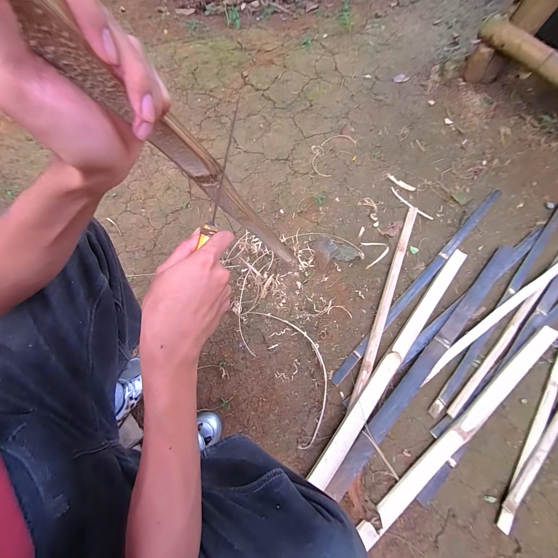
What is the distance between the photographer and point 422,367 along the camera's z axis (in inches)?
25.59

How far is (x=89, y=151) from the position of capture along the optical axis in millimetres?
144

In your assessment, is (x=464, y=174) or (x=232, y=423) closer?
(x=232, y=423)

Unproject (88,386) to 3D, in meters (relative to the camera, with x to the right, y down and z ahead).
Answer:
(-0.300, 0.170, 0.378)

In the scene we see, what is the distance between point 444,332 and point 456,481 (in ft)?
1.216

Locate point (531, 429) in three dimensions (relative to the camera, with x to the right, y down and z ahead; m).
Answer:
(0.668, 0.399, 0.635)

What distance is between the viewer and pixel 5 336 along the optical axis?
31.4 centimetres

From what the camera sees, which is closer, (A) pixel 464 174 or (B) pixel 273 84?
(A) pixel 464 174

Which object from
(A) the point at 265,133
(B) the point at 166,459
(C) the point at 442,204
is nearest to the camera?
(B) the point at 166,459

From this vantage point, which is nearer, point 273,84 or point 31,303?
point 31,303

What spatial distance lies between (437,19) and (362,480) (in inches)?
76.73

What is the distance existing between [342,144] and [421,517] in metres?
1.150

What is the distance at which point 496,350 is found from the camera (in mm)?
691

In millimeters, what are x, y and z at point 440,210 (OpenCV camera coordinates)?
(562, -239, 836)

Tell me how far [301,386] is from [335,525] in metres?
0.417

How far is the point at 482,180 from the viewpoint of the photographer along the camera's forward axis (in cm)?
88.2

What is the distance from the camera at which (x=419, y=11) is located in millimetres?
1206

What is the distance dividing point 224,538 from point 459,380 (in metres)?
0.691

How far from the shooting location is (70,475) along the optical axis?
0.312 meters

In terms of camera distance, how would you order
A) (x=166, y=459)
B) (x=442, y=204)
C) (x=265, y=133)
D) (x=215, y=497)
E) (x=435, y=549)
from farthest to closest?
(x=265, y=133) > (x=442, y=204) > (x=435, y=549) > (x=215, y=497) > (x=166, y=459)

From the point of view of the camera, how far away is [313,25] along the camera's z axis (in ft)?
3.751

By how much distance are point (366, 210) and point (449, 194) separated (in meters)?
0.306

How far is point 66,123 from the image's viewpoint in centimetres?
12.8
